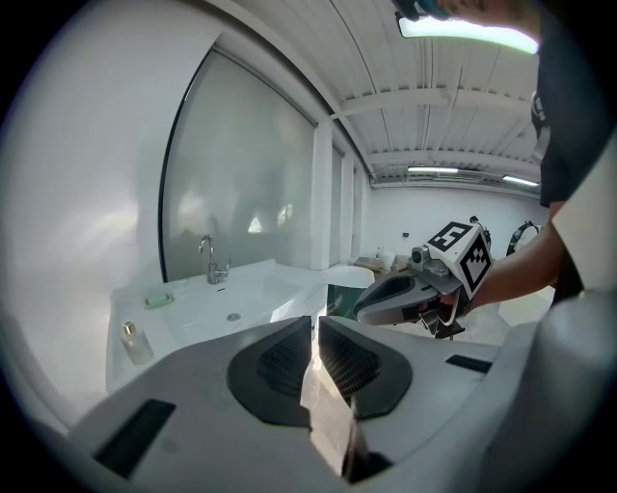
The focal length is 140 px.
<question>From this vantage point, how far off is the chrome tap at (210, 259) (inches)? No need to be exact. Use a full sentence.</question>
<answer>The z-distance from the camera to the chrome tap at (210, 259) is 25in.</answer>
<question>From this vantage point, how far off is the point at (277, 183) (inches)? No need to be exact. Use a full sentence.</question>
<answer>The z-distance from the camera to the point at (277, 183) is 50in.</answer>
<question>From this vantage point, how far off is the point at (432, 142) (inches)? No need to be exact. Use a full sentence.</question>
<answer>The z-distance from the camera to the point at (432, 142) is 82in.</answer>
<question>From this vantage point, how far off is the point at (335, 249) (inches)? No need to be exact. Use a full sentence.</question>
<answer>The z-distance from the camera to the point at (335, 249) is 102in.</answer>
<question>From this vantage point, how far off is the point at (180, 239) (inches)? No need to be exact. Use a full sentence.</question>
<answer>The z-distance from the camera to the point at (180, 239) is 25in.</answer>
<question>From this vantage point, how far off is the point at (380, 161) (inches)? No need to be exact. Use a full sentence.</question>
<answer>The z-distance from the camera to the point at (380, 161) is 119in.</answer>
